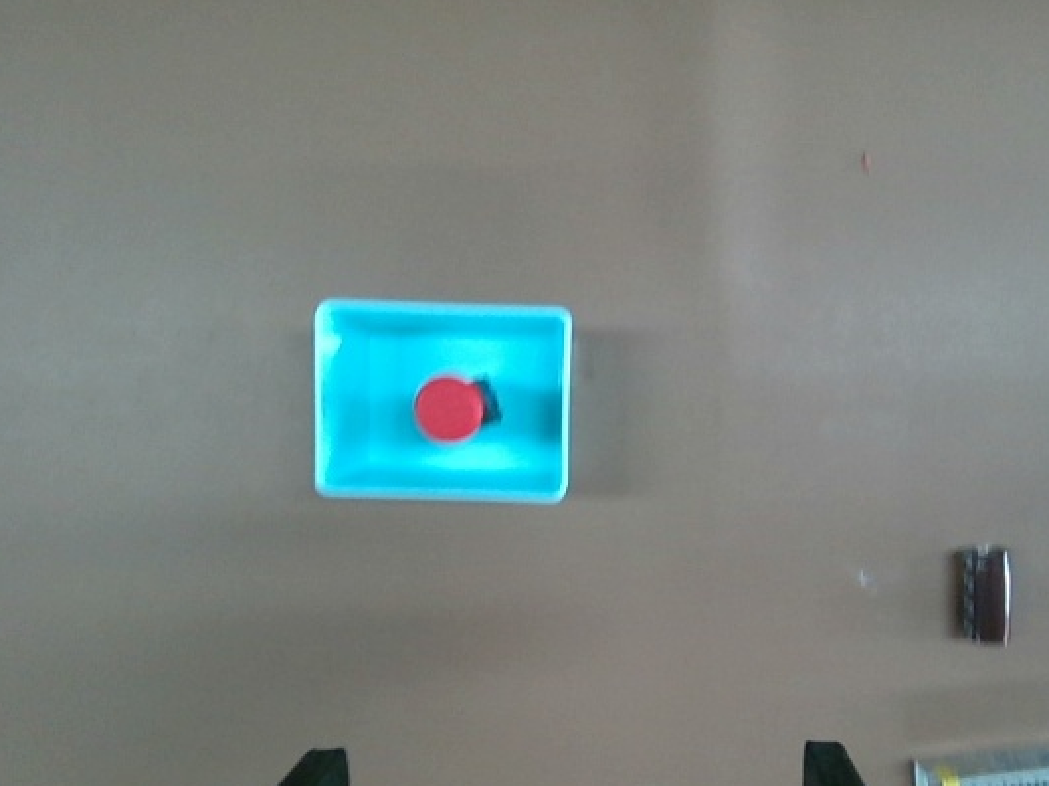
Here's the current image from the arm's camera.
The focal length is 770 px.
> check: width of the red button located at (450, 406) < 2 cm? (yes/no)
no
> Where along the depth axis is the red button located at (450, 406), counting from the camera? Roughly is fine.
42 cm.
